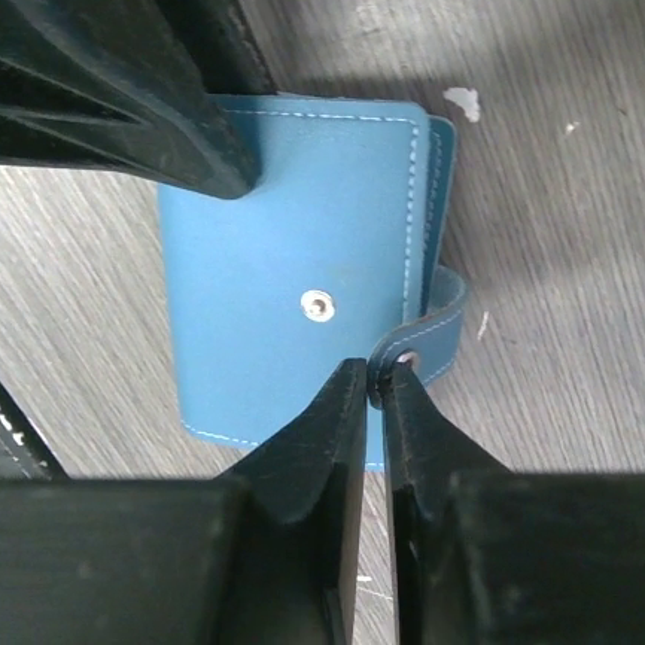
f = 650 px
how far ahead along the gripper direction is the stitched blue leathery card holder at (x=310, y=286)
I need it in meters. about 0.025 m
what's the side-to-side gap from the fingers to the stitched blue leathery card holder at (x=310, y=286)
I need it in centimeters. 1.6 cm left
